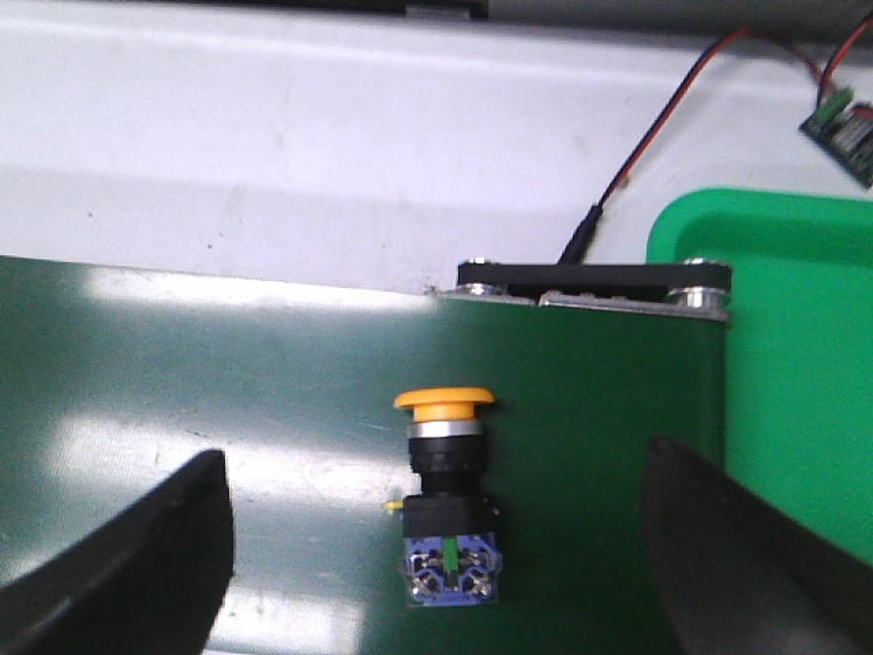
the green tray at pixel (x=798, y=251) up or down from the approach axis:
down
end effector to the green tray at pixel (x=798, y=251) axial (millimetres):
233
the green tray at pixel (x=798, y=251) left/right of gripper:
right
